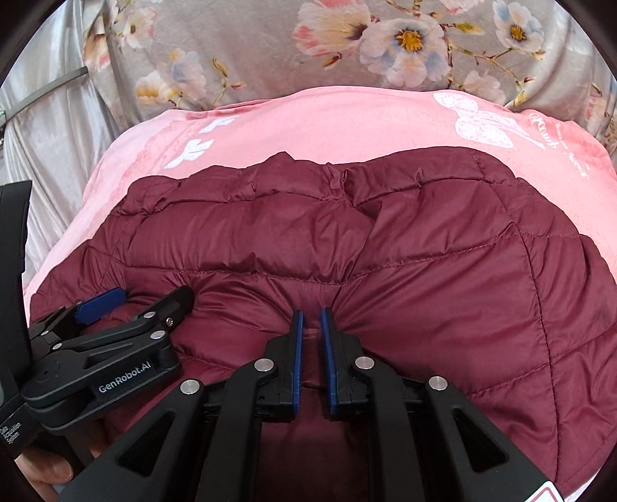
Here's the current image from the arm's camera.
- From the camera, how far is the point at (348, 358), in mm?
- 82 mm
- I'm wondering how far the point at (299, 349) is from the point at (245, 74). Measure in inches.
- 25.9 in
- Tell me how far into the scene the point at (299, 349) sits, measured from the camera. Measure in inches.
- 3.5 in
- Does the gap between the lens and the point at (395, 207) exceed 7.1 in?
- nope
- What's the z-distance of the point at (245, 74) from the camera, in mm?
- 465 mm
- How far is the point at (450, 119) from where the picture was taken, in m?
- 0.325 m
